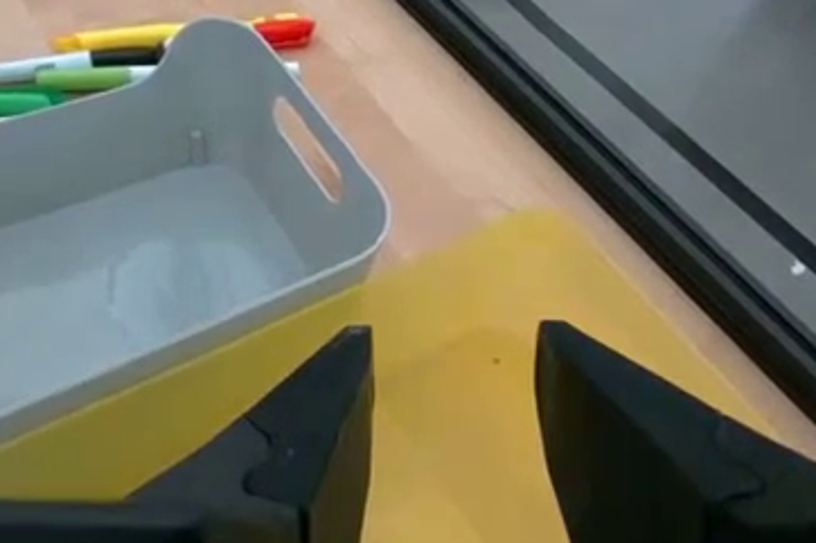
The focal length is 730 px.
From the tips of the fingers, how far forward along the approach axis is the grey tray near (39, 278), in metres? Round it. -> approx. 0.18m
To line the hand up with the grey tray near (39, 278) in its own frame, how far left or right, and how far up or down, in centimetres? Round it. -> left 15cm, down 7cm
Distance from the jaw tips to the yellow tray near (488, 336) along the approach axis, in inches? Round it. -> approx. 7in
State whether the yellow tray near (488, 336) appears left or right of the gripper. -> right
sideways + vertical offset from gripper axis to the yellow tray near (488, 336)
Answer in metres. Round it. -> right 0.04m, down 0.10m
